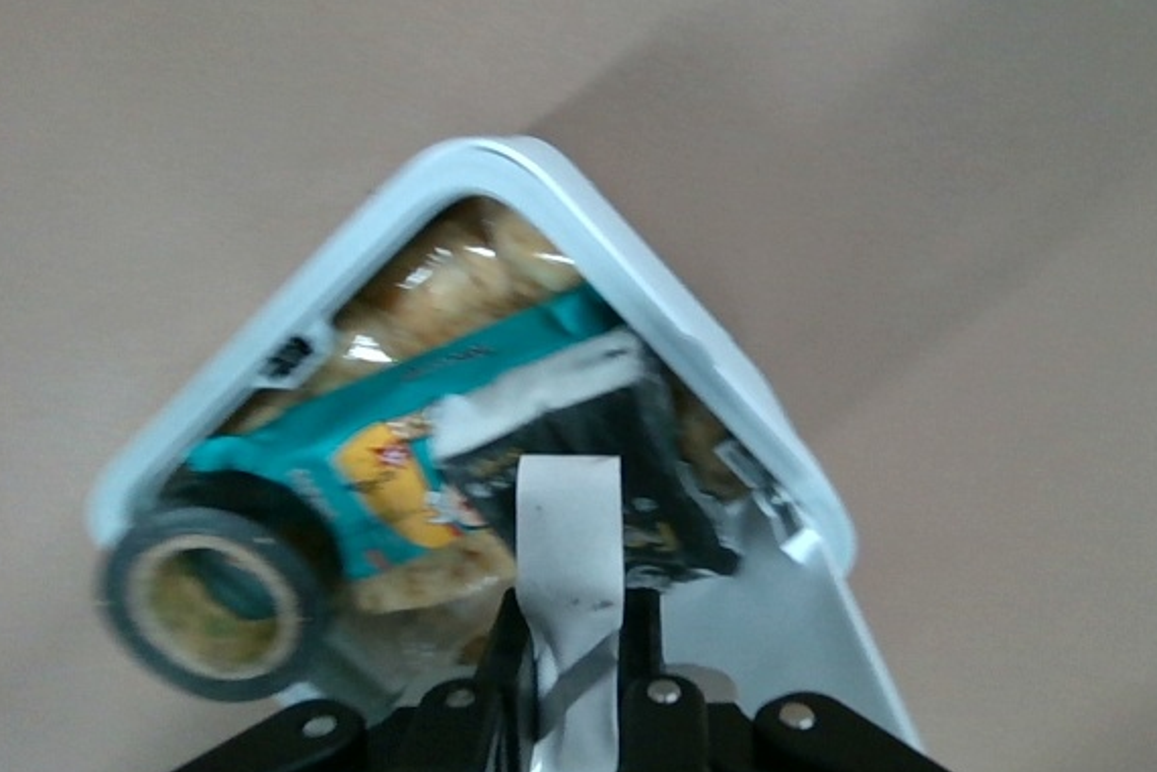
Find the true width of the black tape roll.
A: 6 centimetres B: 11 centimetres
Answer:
A
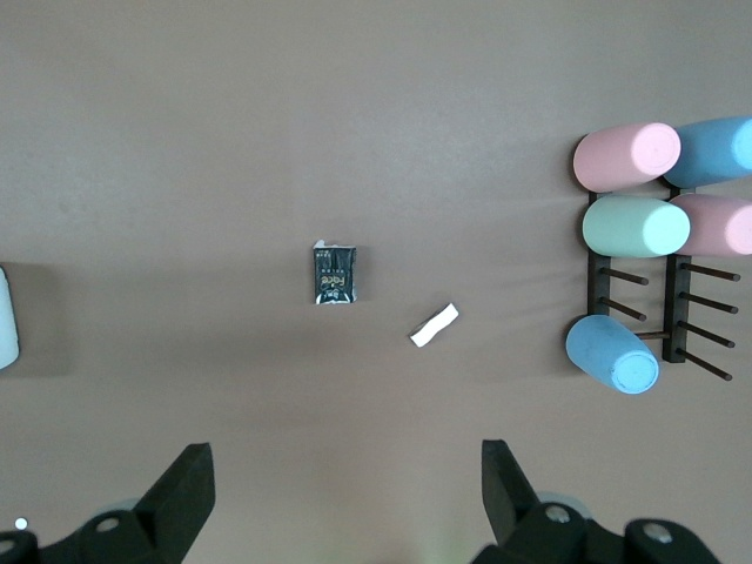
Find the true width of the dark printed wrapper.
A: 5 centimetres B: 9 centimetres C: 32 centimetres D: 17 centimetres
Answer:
A
